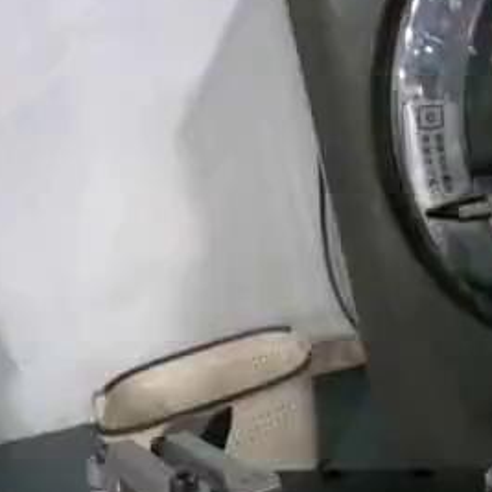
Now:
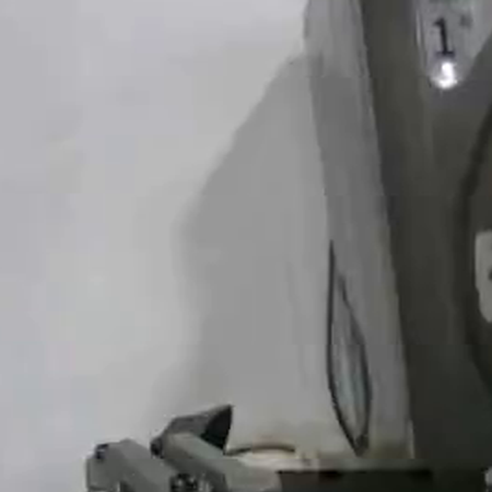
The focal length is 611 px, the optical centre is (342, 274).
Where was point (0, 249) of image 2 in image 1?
[16, 171]
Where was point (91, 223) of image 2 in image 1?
[93, 140]
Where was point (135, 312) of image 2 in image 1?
[144, 220]
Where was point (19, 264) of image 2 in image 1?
[34, 183]
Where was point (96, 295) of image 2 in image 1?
[107, 207]
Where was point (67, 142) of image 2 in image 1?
[61, 64]
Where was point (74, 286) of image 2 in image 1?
[86, 200]
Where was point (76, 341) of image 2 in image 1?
[95, 250]
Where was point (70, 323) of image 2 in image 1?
[88, 234]
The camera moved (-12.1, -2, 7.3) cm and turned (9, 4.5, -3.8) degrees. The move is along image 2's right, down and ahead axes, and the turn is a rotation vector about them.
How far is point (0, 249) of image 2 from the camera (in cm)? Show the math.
Match in image 1: (16, 171)
Lens distortion: small
Corrected for the turn = (16, 171) rotated by (-9, -4.5, 3.8) degrees = (-37, 242)
Disparity in x = -37 - 0 = -37 px
Pixels from centre = -37 - 342 = -379 px
Depth = (focal length * move right - pixels from centre * move ahead) / disparity = (611 * (-12.1) - (-379) * 7.3) / (-37) = (-7393.1 - (-2766.7)) / (-37) = -4626.4 / (-37) = 125.0 cm
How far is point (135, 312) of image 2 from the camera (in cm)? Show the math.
Match in image 1: (144, 220)
Lens distortion: small
Corrected for the turn = (144, 220) rotated by (-9, -4.5, 3.8) degrees = (91, 301)
Disparity in x = 91 - 135 = -44 px
Pixels from centre = 91 - 342 = -251 px
Depth = (focal length * move right - pixels from centre * move ahead) / disparity = (611 * (-12.1) - (-251) * 7.3) / (-44) = (-7393.1 - (-1832.3)) / (-44) = -5560.8 / (-44) = 126.4 cm
